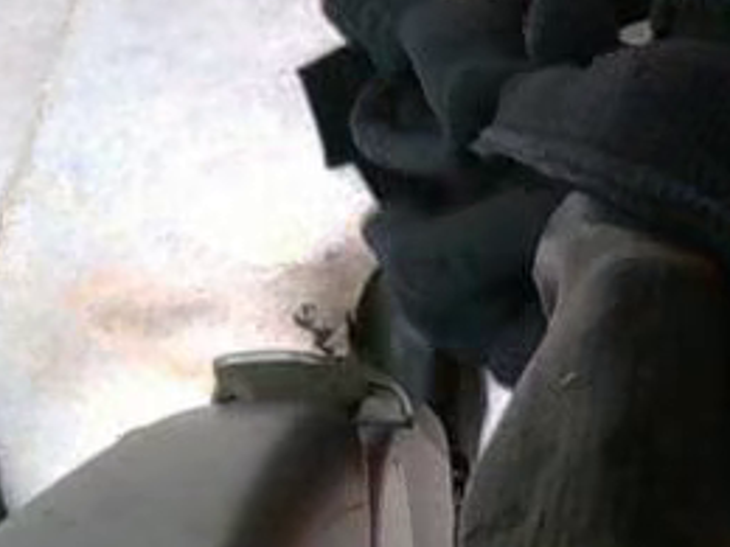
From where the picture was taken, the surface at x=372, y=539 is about 0.262 m away.
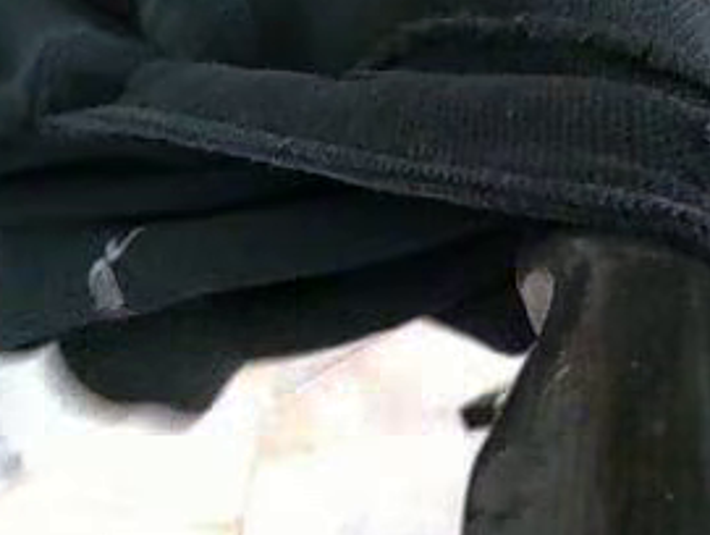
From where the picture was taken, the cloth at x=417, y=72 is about 0.106 m away.
